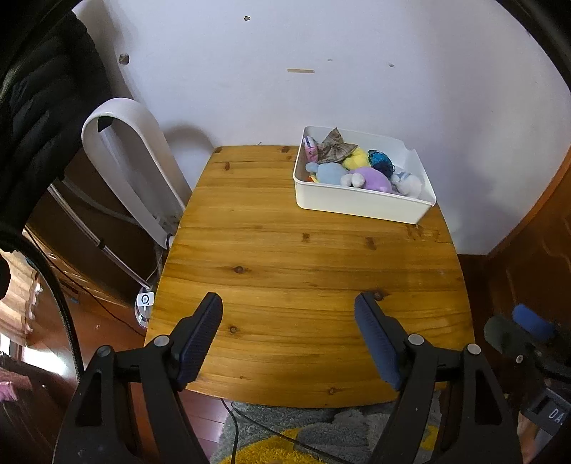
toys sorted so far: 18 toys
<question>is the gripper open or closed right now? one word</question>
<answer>open</answer>
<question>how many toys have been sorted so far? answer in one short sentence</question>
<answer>18 toys have been sorted so far.</answer>
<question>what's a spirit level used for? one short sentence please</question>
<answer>it's used to check whether a surface is perfectly horizontal or vertical.</answer>
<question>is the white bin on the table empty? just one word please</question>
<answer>no</answer>
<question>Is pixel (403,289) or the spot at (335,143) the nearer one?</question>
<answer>pixel (403,289)</answer>
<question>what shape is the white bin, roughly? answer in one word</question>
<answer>rectangular</answer>
